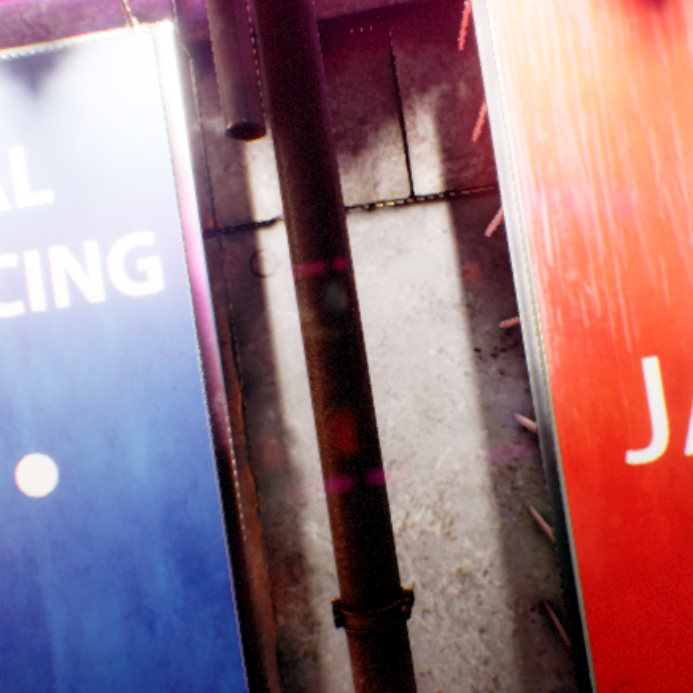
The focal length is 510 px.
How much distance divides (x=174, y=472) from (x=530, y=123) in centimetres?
236

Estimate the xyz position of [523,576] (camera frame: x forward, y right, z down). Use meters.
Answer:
(2.93, 1.06, 1.36)

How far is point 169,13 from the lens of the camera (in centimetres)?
302

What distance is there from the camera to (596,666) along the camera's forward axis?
225cm

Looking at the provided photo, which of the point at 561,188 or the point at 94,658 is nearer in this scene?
the point at 561,188

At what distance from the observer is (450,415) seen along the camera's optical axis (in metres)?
3.02

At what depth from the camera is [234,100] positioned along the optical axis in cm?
155

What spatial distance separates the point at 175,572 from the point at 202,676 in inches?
19.9

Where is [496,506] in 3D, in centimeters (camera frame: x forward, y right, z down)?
(296, 90, 95)

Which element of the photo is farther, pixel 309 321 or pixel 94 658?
pixel 94 658

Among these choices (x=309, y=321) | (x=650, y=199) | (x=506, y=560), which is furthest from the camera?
(x=506, y=560)

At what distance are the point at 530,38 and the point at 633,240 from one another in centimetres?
106

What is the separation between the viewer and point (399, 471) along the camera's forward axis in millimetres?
3050

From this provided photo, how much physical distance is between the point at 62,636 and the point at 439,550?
197 cm

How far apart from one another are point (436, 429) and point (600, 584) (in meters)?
1.16

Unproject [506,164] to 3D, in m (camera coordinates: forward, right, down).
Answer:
(2.36, 0.76, -0.86)

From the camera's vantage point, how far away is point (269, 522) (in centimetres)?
313

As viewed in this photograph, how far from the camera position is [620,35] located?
2.28m

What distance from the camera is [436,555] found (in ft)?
9.86

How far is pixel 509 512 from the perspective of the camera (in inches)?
116

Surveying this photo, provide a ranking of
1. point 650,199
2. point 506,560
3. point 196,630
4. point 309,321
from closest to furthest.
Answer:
point 309,321
point 650,199
point 196,630
point 506,560

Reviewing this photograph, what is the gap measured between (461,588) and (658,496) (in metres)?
1.30

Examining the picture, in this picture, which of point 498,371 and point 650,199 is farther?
point 498,371
